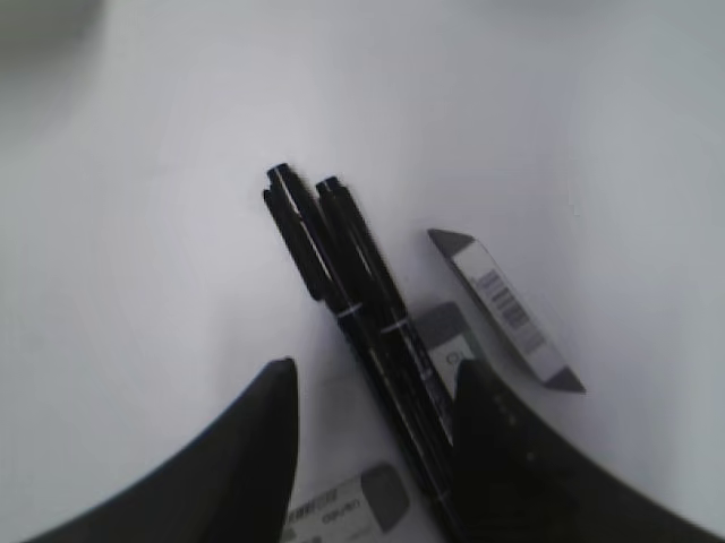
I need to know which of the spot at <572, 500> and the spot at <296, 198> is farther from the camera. Comparing how far the spot at <572, 500> and the spot at <296, 198> are from the camera, the farther is the spot at <296, 198>.
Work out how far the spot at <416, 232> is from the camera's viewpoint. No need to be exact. The distance between the lens and the spot at <416, 232> is 0.18 m.
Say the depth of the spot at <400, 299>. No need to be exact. The distance from the camera to the spot at <400, 299> is 0.17 m.
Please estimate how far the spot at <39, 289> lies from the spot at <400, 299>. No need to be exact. Taking depth into account, the spot at <39, 289> and the spot at <400, 299> are 0.11 m apart.
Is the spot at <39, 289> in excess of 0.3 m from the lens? No
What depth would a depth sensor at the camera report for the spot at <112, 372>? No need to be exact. Looking through the camera, the spot at <112, 372> is about 0.17 m away.
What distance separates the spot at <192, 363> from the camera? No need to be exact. The photo places the spot at <192, 363> at a depth of 0.17 m.
